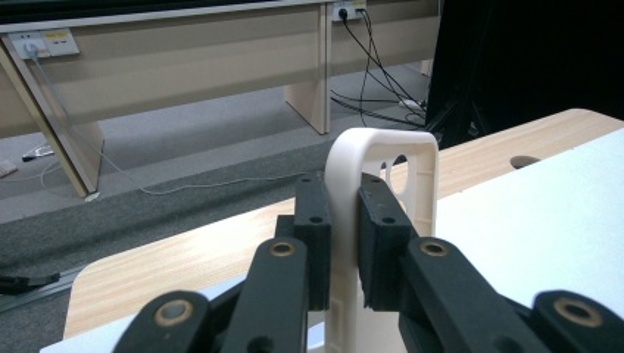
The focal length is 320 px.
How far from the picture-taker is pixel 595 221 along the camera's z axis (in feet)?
1.045

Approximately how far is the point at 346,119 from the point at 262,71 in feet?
2.157

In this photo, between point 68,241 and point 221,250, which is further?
point 68,241

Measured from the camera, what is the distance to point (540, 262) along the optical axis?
0.918 ft

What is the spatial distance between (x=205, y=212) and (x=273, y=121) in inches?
34.10

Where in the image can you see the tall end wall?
(383, 156)

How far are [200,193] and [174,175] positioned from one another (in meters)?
0.232

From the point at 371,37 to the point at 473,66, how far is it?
530mm

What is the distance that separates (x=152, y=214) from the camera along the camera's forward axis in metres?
1.393

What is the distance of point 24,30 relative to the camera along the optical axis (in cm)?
107.3

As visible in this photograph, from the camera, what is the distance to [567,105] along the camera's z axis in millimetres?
1085

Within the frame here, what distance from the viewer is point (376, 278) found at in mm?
80

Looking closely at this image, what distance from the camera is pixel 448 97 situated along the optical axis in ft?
4.702

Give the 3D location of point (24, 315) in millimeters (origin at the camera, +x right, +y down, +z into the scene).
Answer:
(-917, 442, 1014)

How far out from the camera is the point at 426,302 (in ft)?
0.202

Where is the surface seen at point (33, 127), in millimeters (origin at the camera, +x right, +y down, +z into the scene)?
(-1102, -198, 1253)

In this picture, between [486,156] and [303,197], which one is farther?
[486,156]

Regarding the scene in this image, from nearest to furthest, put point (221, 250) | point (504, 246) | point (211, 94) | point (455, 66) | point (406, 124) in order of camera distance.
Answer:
point (504, 246), point (221, 250), point (455, 66), point (211, 94), point (406, 124)
